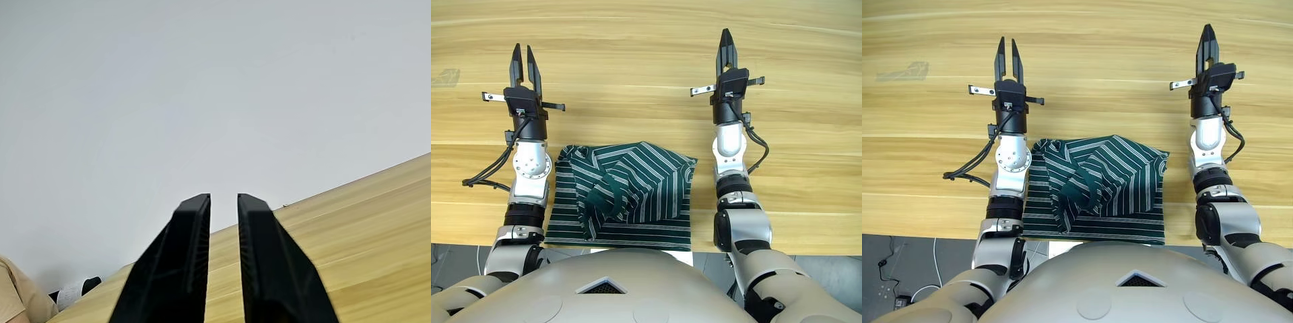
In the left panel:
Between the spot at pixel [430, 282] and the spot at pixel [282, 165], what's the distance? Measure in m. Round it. Just about 0.49 metres.
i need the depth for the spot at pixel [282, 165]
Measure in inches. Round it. I'd say 27 inches.
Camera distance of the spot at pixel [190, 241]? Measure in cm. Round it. Depth: 6 centimetres.
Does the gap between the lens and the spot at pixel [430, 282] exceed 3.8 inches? yes
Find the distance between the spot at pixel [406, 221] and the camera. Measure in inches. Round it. 14 inches or so.
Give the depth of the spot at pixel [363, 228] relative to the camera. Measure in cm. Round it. Estimated at 38 centimetres.
